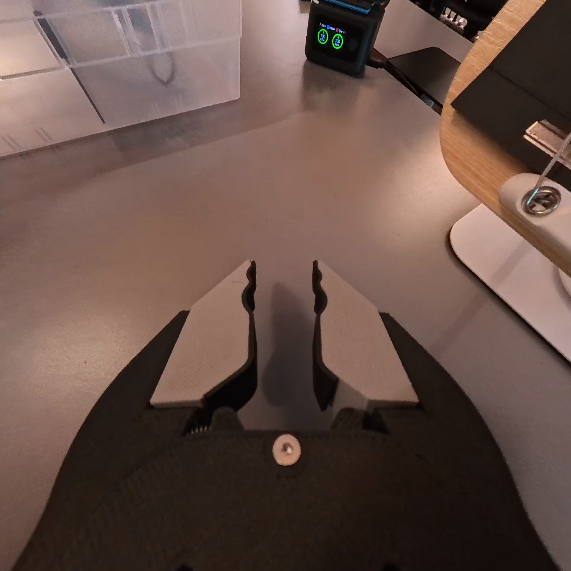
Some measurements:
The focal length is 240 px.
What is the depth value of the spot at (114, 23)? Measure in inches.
The camera is 6.5 in from the spot at (114, 23).
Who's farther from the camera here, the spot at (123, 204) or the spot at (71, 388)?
It's the spot at (123, 204).
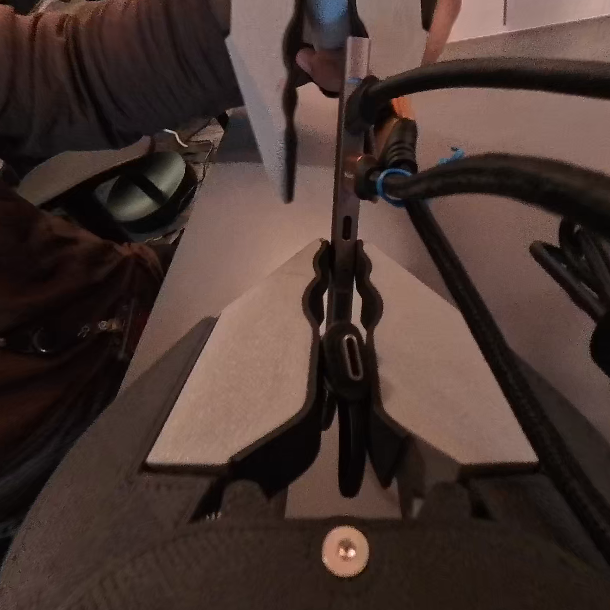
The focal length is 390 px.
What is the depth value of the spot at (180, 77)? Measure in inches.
The camera is 11.5 in from the spot at (180, 77).
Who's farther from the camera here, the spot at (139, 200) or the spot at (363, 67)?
It's the spot at (139, 200).
